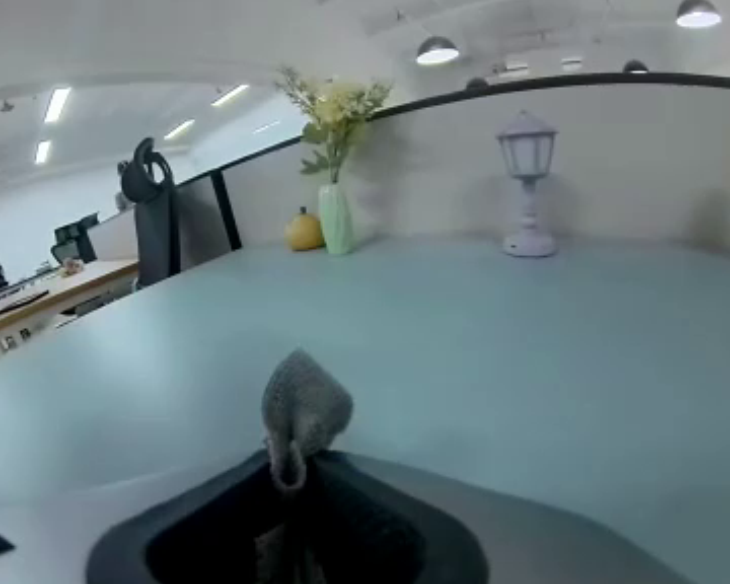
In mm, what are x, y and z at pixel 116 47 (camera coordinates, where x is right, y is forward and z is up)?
(-1923, 1581, 2074)

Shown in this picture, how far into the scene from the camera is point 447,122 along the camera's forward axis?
1.632ft

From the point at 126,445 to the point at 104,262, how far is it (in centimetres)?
197.7

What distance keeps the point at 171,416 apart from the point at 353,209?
0.547 metres

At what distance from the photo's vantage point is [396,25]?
397.3cm

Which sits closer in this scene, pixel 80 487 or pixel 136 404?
pixel 80 487

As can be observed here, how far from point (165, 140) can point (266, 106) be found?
83.78 inches

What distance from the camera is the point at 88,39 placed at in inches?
53.89

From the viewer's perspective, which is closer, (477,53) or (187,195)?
(187,195)

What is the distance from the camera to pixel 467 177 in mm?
521

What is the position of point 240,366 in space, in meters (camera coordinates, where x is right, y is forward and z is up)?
(-0.113, 0.262, -0.070)

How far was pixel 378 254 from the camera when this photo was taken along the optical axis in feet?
1.717

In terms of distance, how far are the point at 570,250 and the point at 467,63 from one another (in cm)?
627.1

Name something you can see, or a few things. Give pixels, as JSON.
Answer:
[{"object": "cloth", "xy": [305, 414]}]

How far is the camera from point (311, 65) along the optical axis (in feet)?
11.223

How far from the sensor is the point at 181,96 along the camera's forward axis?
3.843 meters

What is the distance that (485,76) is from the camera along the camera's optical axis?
4.854 m

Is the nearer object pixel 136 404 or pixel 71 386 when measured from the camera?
pixel 136 404
